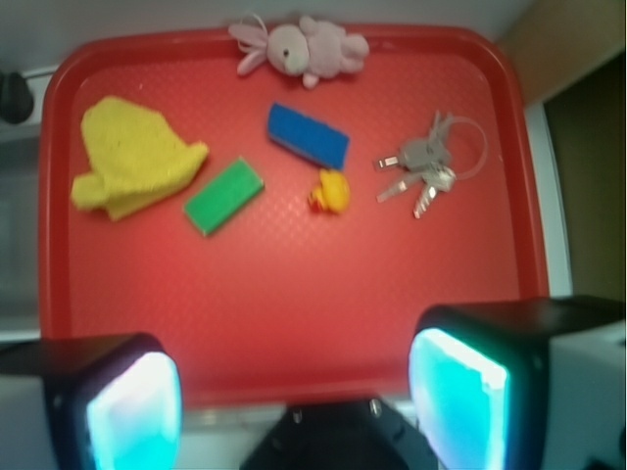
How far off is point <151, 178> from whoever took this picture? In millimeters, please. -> roughly 224 millimeters
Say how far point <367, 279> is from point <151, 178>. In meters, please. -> roughly 0.175 meters
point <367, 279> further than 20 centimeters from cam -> yes
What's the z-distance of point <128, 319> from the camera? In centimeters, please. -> roughly 24.1 centimeters
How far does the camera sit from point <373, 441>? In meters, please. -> roughly 0.223 meters
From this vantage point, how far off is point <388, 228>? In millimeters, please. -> roughly 253 millimeters
